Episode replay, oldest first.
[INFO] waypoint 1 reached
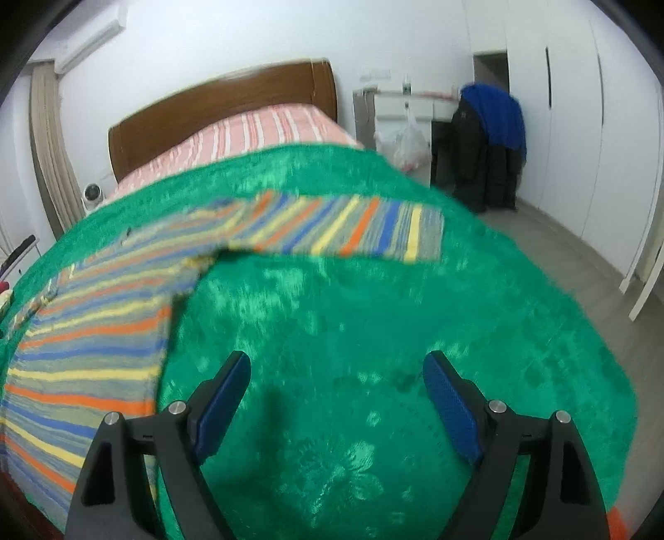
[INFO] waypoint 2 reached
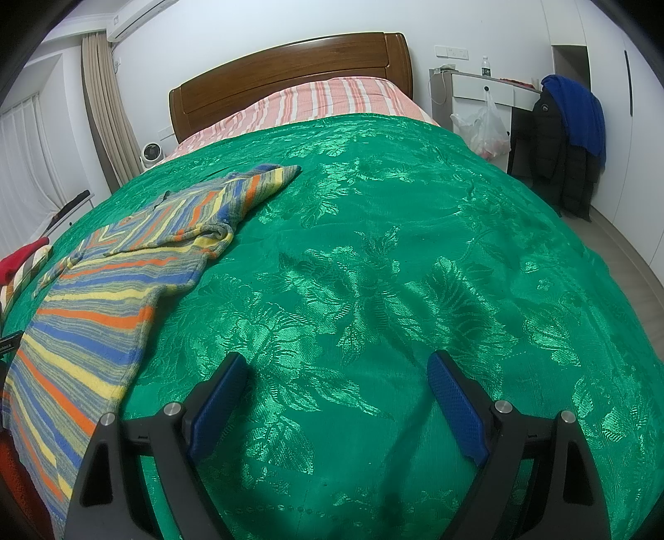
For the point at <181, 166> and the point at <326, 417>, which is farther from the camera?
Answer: point at <181, 166>
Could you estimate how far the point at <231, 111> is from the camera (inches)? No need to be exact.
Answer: 53
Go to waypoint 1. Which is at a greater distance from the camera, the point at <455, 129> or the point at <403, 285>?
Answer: point at <455, 129>
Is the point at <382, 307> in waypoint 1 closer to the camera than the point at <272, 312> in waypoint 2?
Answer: No.
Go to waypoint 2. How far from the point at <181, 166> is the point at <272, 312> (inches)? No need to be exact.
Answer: 31
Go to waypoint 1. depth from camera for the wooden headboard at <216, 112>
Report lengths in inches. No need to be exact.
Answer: 50
